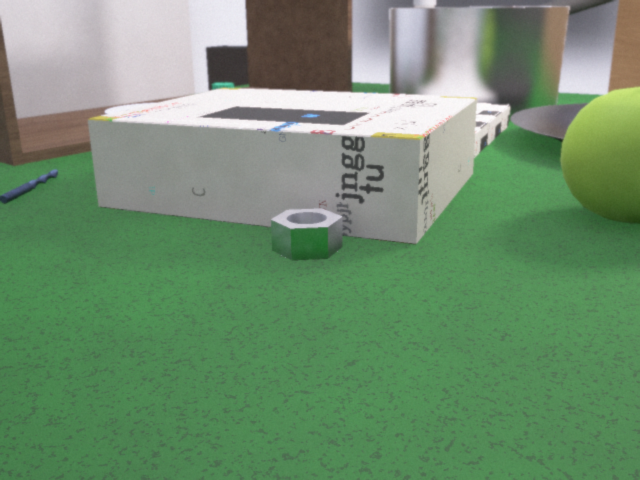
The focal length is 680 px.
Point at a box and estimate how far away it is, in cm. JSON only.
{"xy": [289, 157], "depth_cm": 36.8}
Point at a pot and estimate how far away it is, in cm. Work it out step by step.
Pixel: (482, 52)
Edge pixels: (501, 6), (505, 104)
Size in the image = √((505 − 501)² + (104 − 6)²) = 98 px
Actual size ≈ 9.8 cm
Depth = focal length × actual size / size in the image = 680 × 9.8 / 98 = 68.0 cm
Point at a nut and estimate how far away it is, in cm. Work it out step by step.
Pixel: (307, 235)
Edge pixels: (271, 234), (342, 234)
Size in the image = 342 − 271 = 71 px
Actual size ≈ 3.6 cm
Depth = focal length × actual size / size in the image = 680 × 3.6 / 71 = 34.5 cm
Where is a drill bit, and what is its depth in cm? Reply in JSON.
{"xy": [26, 187], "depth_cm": 46.3}
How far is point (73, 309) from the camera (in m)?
0.286
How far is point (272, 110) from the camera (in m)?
0.434
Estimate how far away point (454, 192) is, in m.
0.440
